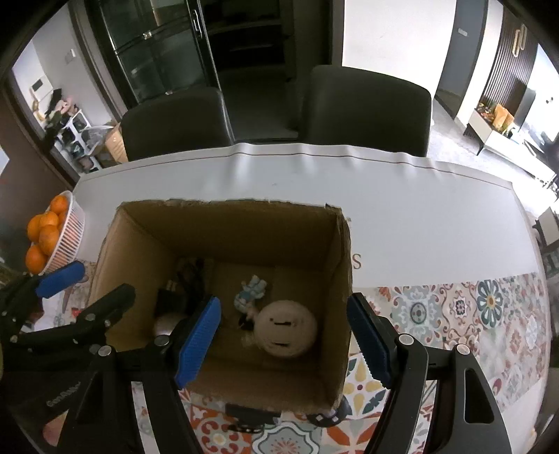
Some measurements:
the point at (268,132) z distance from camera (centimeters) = 152.2
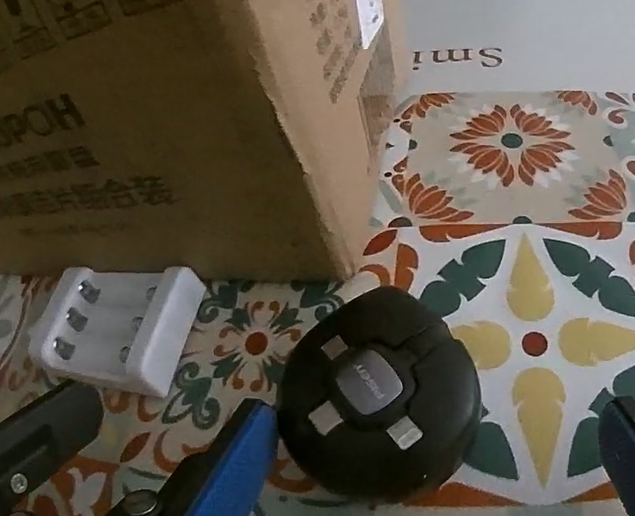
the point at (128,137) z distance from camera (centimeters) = 12.7
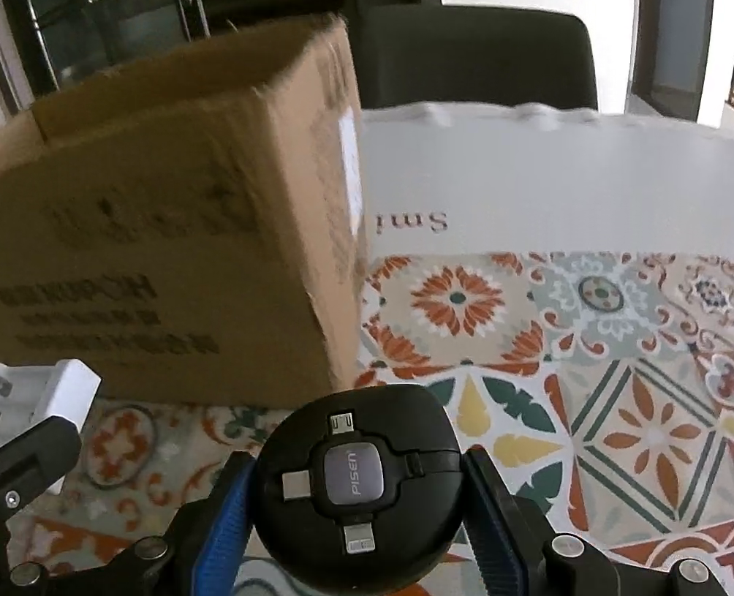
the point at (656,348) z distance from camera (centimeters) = 21.5
